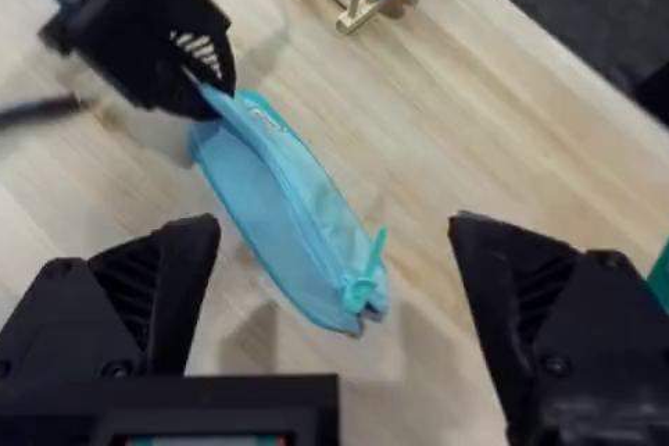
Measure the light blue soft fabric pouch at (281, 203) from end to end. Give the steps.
True size ~ 20.0 cm
Edge pixels: (207, 122), (382, 314)
Apparent size = sqrt((382 - 207)**2 + (314 - 122)**2) = 260 px
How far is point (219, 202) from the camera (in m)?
0.441
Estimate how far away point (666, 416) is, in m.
0.100
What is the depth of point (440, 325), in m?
0.430
